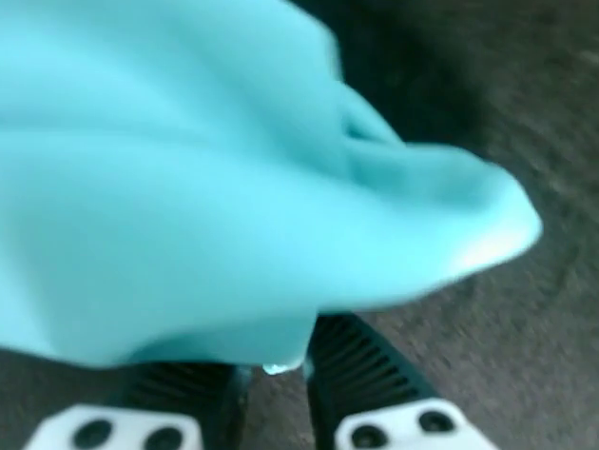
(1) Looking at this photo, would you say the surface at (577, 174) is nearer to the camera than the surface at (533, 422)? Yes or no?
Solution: yes
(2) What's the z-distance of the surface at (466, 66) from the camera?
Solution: 10.9 centimeters
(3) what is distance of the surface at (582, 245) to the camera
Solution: 12.6 centimeters
